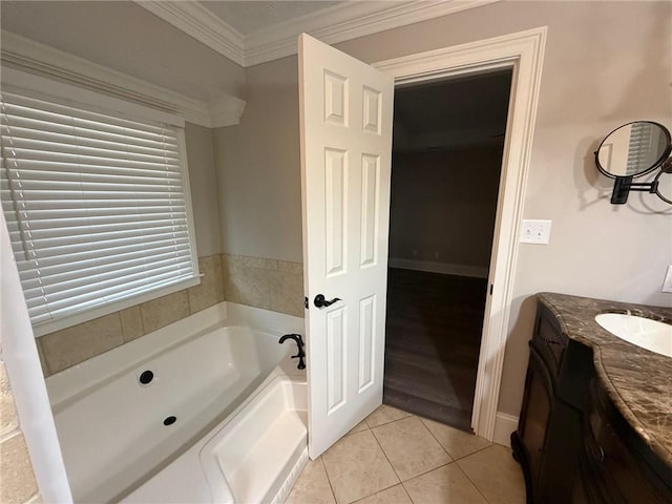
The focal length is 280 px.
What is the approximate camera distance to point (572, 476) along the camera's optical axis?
1.01m

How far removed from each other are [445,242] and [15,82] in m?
5.09

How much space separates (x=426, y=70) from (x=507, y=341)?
1.48 m

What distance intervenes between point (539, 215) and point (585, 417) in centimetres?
84

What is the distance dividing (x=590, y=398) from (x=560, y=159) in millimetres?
983

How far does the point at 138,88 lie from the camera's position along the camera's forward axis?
63.2 inches

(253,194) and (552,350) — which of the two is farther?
(253,194)

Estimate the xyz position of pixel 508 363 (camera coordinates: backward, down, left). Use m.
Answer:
(-1.55, 0.62, -0.95)

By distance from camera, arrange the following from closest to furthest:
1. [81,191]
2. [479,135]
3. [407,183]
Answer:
1. [81,191]
2. [479,135]
3. [407,183]

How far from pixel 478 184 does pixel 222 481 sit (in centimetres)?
492

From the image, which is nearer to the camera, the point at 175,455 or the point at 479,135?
the point at 175,455

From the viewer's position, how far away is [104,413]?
1523 mm

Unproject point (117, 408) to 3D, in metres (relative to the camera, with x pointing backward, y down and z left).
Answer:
(-1.58, 0.88, 1.23)

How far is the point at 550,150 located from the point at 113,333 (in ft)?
8.14

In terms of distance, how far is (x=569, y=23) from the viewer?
116 cm

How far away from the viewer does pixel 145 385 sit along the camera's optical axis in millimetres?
1713

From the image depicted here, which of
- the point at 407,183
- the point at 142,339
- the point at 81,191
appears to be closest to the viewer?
the point at 81,191

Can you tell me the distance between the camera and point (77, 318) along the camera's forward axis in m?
1.49

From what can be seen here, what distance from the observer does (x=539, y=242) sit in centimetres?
136

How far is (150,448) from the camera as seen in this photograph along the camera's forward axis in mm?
1555

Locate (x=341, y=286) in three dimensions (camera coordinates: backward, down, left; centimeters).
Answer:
(-143, 17, -3)

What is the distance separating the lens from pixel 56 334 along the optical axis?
4.65ft

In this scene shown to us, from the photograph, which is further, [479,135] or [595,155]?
[479,135]
